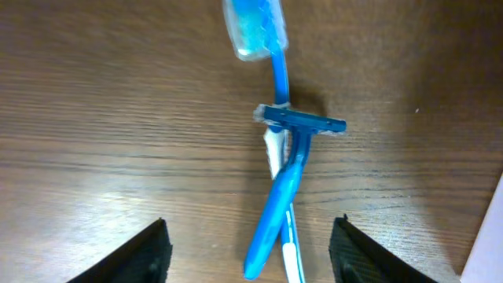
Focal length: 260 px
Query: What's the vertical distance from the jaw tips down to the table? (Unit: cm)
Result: 5.7 centimeters
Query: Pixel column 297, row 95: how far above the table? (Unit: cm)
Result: 0.0 centimeters
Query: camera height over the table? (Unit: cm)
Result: 13.7 centimeters
